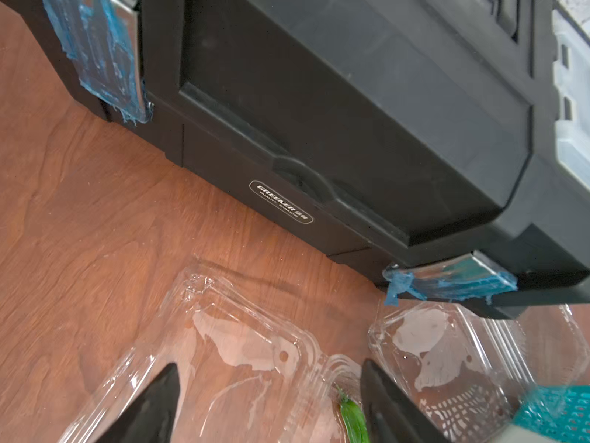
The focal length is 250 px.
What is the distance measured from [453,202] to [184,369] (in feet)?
0.706

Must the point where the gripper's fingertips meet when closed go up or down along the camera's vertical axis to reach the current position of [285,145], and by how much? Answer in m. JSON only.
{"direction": "up", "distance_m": 0.092}

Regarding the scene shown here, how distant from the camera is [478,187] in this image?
0.397ft

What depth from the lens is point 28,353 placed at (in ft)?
0.504

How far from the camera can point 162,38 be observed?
0.102 meters

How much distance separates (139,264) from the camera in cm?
19.3

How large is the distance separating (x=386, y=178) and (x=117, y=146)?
22.0cm

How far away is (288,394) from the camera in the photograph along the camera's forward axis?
221 millimetres

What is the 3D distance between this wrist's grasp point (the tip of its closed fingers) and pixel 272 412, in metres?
0.158

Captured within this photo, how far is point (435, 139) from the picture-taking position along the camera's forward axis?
0.368ft

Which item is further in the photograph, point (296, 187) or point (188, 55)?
point (296, 187)

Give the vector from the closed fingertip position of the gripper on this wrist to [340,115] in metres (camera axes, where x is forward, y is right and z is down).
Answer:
(0.018, 0.028, -0.096)

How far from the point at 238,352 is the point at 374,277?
15.0cm

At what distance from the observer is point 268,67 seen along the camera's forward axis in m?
0.104

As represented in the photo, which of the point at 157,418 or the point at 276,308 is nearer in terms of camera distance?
the point at 157,418

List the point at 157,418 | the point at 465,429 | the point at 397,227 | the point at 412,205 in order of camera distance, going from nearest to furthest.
the point at 157,418 < the point at 412,205 < the point at 397,227 < the point at 465,429

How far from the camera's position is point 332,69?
0.319 feet

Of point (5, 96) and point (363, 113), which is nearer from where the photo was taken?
point (363, 113)

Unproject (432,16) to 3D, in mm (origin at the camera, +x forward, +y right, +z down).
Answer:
(110, 57, -80)

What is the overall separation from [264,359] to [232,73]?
8.22 inches

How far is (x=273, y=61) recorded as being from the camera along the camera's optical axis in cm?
10.1

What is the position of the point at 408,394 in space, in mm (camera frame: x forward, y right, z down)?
(275, 120, 174)

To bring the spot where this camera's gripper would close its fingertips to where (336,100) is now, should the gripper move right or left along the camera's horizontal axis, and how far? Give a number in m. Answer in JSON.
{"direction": "right", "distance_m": 0.025}

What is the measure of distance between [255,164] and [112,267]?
143 millimetres

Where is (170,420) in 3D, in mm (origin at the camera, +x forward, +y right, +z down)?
(79, -42, 63)

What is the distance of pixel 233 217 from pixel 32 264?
0.153 meters

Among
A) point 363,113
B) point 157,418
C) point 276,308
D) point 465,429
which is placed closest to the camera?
point 157,418
